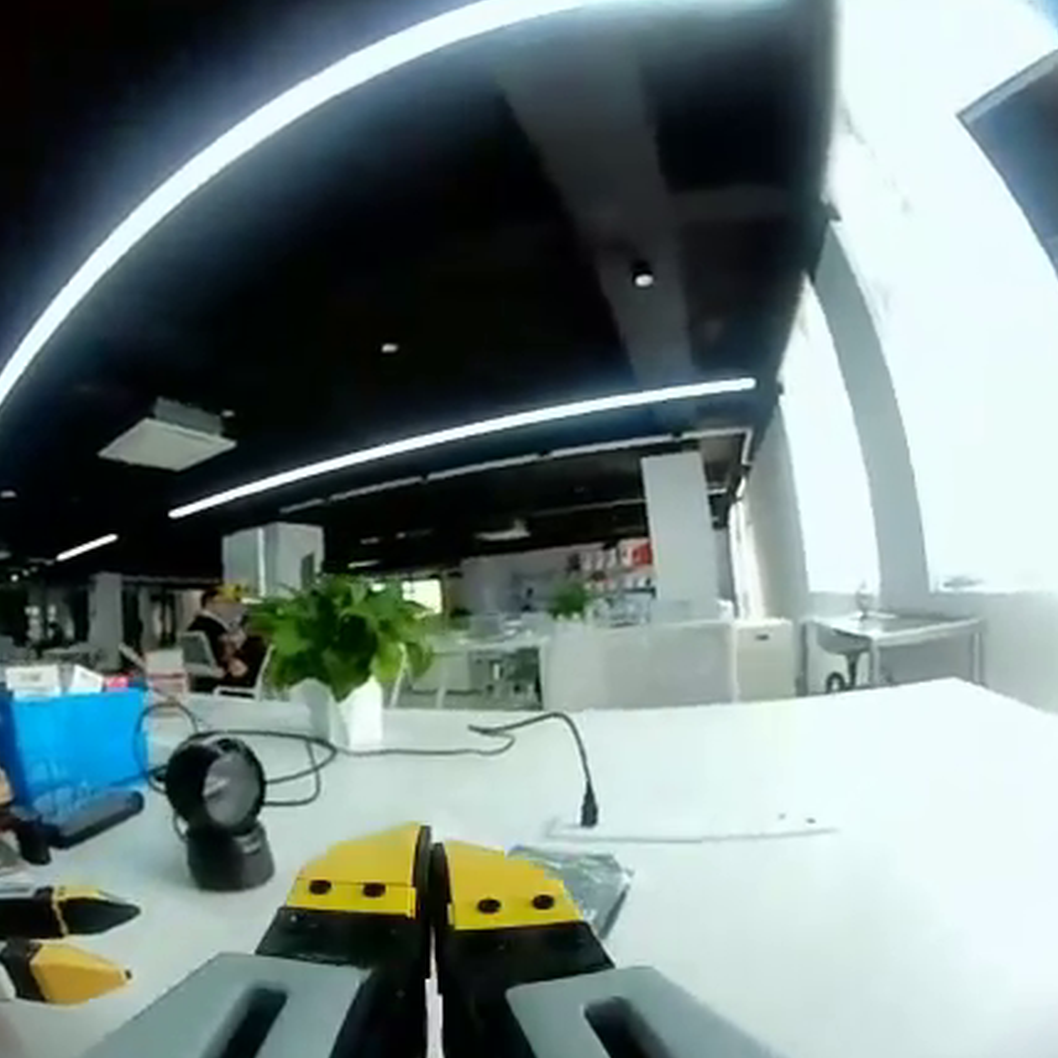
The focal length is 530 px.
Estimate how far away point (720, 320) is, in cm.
285.1
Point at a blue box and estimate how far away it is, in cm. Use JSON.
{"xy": [65, 747], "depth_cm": 52.5}
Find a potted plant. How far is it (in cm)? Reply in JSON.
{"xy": [344, 636], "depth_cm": 87.2}
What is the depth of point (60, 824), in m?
0.399
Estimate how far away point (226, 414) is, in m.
3.733
